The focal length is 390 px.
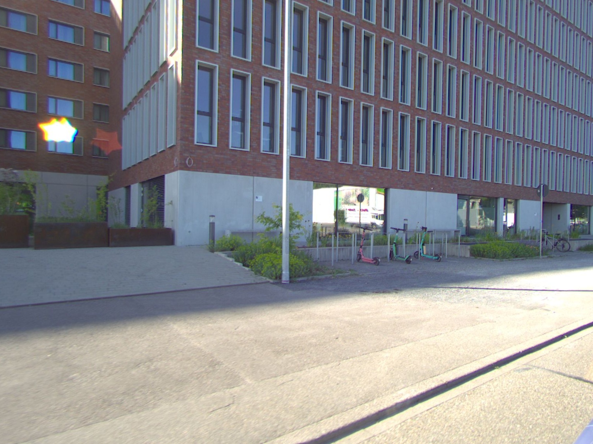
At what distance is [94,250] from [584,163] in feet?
125

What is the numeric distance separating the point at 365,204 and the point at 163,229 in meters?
11.6

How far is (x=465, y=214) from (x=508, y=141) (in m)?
6.62

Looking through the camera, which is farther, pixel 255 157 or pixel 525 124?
pixel 525 124

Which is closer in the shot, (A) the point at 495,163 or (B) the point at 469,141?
(B) the point at 469,141

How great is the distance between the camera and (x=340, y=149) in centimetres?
1914

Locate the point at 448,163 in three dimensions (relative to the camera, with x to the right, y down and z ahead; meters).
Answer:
(8.73, -3.24, 22.06)

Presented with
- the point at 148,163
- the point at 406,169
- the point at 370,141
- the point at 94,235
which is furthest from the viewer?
the point at 406,169

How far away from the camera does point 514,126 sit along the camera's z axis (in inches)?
1033

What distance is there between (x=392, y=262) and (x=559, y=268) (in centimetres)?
543

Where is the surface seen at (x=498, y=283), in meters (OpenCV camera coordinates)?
(5.01, 1.46, 9.49)

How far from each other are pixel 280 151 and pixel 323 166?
92.2 inches

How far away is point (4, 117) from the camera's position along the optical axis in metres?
30.1

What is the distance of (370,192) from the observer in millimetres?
21143

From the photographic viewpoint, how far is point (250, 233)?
49.9 ft

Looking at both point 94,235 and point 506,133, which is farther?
point 506,133

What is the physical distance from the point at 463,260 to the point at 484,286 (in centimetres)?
542

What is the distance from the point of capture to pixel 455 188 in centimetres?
2261

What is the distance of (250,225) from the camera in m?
15.2

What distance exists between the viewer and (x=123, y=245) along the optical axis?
1302cm

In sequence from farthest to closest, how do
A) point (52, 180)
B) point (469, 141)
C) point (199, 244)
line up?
point (52, 180), point (469, 141), point (199, 244)

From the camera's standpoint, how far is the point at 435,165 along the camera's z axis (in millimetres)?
22103

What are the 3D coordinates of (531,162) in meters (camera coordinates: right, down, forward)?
(17.13, -4.21, 27.82)
